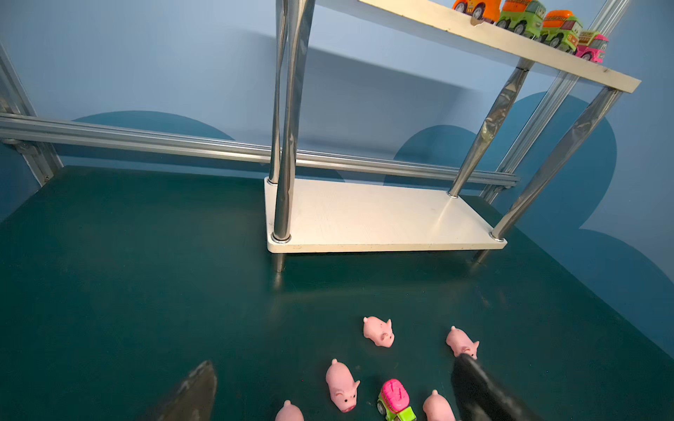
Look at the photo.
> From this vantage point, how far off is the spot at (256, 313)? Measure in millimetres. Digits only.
334
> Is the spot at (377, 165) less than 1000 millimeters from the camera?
Yes
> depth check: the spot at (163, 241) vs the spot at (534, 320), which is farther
spot at (534, 320)
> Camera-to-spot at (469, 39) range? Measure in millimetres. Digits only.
248
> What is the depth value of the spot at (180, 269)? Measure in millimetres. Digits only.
357
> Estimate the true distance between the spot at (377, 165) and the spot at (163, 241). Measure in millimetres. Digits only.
480
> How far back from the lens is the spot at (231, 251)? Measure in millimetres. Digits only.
402
